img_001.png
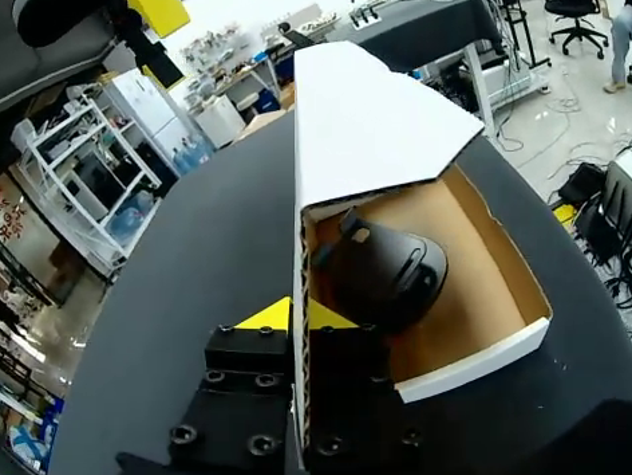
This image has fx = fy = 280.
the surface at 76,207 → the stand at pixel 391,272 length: 10.4 feet
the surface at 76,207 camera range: 6.9 feet
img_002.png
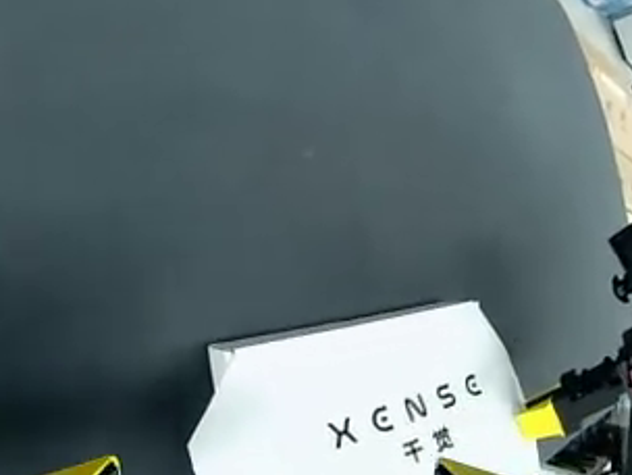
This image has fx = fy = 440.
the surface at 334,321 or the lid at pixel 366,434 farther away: The surface at 334,321
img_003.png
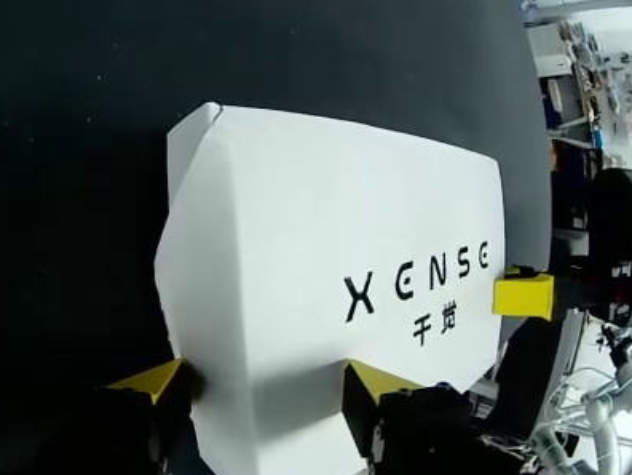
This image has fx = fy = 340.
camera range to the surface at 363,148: 0.4 feet
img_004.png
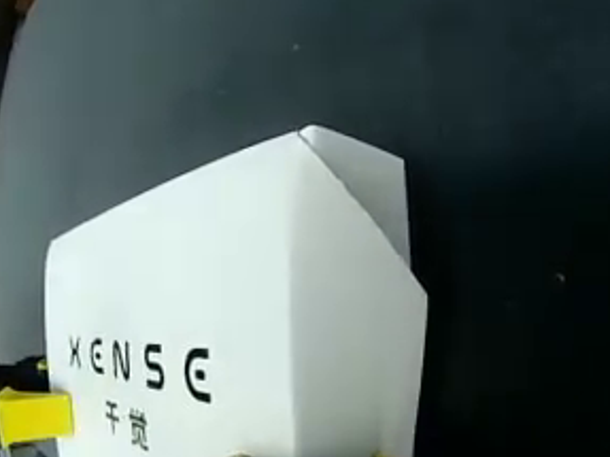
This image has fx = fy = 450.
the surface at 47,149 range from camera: 1.3 feet
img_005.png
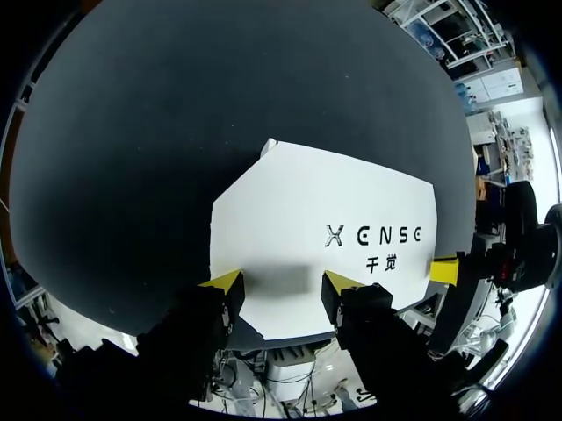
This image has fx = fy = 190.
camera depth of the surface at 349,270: 0.4 feet
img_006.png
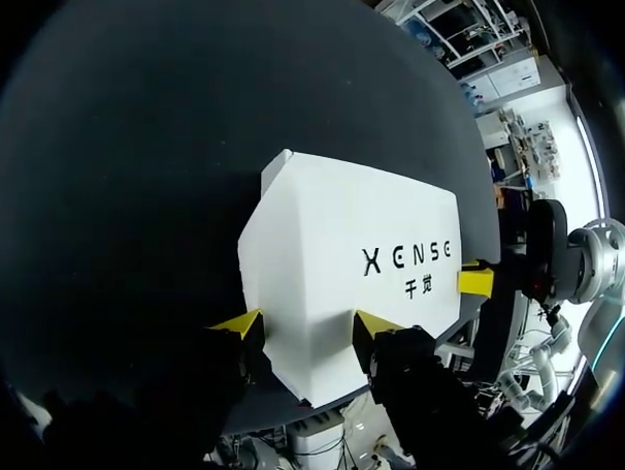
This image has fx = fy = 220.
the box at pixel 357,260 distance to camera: 0.4 feet
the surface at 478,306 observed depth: 1.1 feet
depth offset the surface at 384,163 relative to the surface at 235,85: 0.2 feet
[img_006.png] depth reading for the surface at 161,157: 0.3 feet
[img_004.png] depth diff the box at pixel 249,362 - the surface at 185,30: -0.4 feet
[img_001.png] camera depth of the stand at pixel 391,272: 0.6 feet
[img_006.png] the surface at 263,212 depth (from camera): 0.4 feet
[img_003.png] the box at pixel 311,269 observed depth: 0.3 feet
